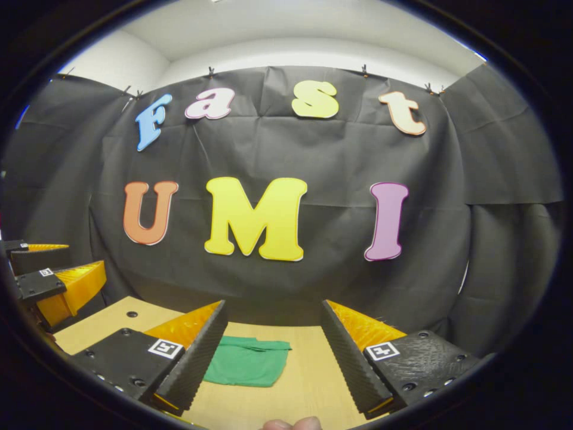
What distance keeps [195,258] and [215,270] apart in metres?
0.092

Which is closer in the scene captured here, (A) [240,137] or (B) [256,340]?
(B) [256,340]

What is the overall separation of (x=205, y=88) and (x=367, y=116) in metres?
0.849

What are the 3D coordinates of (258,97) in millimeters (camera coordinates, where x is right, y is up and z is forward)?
(-124, 631, 734)

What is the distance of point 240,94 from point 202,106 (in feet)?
0.660

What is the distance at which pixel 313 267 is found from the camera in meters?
0.625

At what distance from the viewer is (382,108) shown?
72.2 cm

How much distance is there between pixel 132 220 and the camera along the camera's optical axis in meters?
0.636

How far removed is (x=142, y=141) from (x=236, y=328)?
3.631 feet

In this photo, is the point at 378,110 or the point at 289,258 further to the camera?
the point at 378,110

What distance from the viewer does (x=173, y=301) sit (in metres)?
0.625

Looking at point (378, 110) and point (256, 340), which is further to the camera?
point (378, 110)

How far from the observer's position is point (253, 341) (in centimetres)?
53.6

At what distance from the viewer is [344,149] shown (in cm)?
69.0

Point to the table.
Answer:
[305,382]

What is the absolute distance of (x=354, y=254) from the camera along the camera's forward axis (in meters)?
0.625

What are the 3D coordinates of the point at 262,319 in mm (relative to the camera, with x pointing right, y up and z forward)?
(-88, -467, 648)

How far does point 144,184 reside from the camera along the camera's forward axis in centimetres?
66.3
